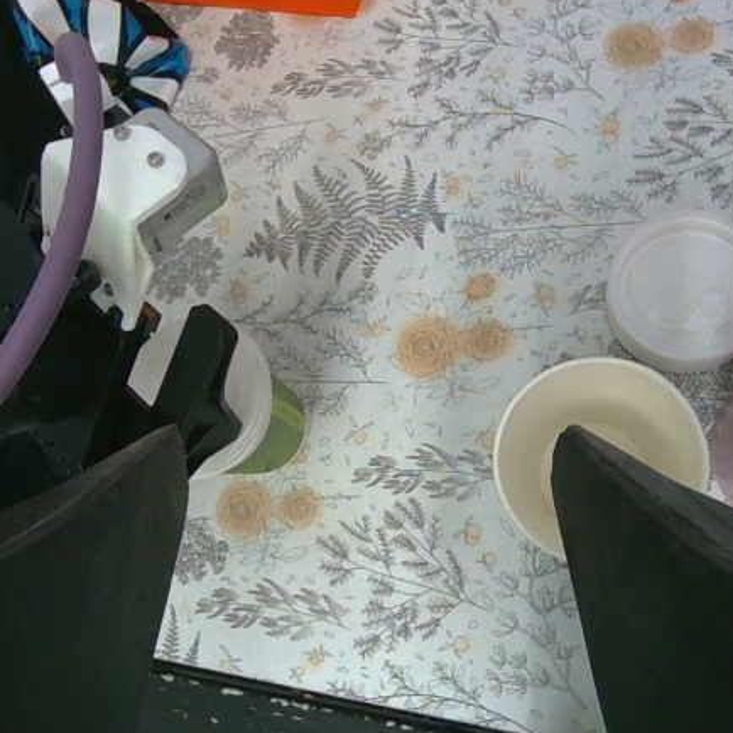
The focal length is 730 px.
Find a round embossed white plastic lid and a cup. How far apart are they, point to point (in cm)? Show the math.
Round embossed white plastic lid: pixel (689, 276), depth ≈ 43.4 cm
Cup: pixel (605, 396), depth ≈ 32.1 cm
Offset across the image ≈ 10.8 cm
Depth offset = 43.4 - 32.1 = 11.3 cm
Total distance = √(offset across the image² + depth offset²) = √(10.8² + 11.3²) = 15.6 cm
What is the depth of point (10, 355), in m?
0.162
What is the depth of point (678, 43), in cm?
51.7
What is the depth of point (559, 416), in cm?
32.5
